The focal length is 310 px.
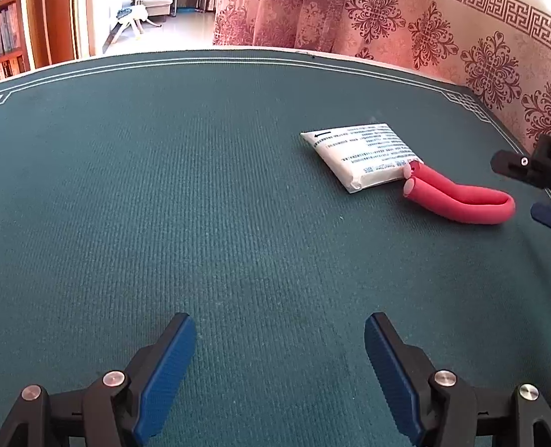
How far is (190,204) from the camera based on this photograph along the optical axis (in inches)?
6.60

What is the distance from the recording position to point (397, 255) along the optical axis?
0.561 ft

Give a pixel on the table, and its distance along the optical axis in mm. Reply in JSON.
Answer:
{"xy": [76, 235], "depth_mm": 141}

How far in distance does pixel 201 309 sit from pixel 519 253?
24.6cm

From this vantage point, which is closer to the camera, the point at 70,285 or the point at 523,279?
the point at 70,285

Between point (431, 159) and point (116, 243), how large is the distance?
0.253 metres

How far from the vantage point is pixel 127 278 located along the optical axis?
5.27 inches

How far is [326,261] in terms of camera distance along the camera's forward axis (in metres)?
0.160

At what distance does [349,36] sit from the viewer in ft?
1.761

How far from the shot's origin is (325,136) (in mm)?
202

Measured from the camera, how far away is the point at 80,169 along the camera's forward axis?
0.170m

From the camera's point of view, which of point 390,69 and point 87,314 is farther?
point 390,69

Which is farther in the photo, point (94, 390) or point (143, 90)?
point (143, 90)

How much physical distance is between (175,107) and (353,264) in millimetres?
179

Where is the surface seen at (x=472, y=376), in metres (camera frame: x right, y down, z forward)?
(0.108, 0.083, 0.127)

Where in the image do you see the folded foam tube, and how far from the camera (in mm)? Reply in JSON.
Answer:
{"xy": [457, 203], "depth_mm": 187}

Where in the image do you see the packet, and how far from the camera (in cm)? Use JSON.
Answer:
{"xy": [357, 156], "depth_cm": 19.2}

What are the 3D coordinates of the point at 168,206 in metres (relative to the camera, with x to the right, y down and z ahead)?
(-0.060, -0.010, 0.164)

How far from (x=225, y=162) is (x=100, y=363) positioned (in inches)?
5.46

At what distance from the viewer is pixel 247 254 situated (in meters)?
0.154
